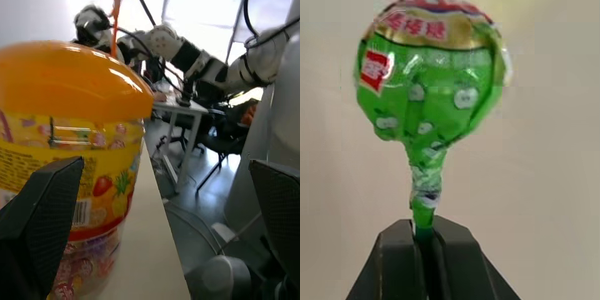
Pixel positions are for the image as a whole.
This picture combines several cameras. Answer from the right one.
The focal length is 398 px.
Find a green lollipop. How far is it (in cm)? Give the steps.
Location: (430, 79)
Opposite edges: (354, 66), (472, 131)
Size in pixels = √((472 − 354)² + (131 − 66)²) = 135 px
Actual size ≈ 2.8 cm
Distance from the camera = focal length × actual size / size in pixels = 398 × 2.8 / 135 = 8.3 cm
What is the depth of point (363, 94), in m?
0.083
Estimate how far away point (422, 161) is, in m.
0.084
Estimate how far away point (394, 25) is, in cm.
7.9
